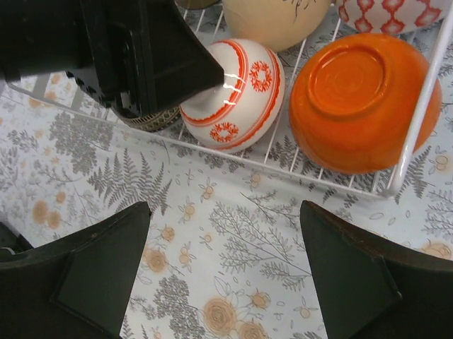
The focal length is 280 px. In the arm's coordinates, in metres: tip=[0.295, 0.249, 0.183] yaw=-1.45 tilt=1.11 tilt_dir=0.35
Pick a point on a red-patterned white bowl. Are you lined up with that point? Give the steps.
Red-patterned white bowl: at (228, 116)
Spot straight below the gripper: (290, 217)
Gap right in the image ≈ -0.028 m
Gap up in the image ≈ 0.082 m
Image right, in the arm's axes = (cos(yaw), sin(yaw)) = (cos(-1.45), sin(-1.45)) = (0.121, -0.993)
Image up, in the arm's axes = (-sin(yaw), cos(yaw)) = (0.993, 0.121)
Move = gap right · image right + gap up · image up = -0.028 · (0.121, -0.993) + 0.082 · (0.993, 0.121) = (0.078, 0.038) m
Goal = tip + move = (0.295, 0.249) + (0.078, 0.038) = (0.373, 0.287) m
Distance to move = √(0.078² + 0.038²) = 0.087 m
Lined up (within 0.02 m)? 0.087 ≥ 0.02, so no
